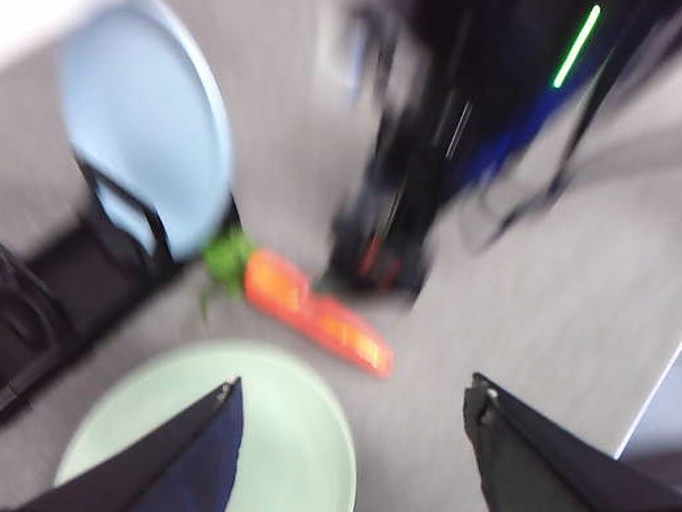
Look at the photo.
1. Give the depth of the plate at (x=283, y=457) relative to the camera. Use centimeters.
42.2 centimeters
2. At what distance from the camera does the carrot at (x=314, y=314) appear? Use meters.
0.475 meters
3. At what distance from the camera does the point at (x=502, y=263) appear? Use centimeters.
52.0 centimeters
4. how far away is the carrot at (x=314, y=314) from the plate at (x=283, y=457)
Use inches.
4.5 inches
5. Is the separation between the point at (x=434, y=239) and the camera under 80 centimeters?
yes
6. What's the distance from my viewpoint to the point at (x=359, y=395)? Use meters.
0.455 meters
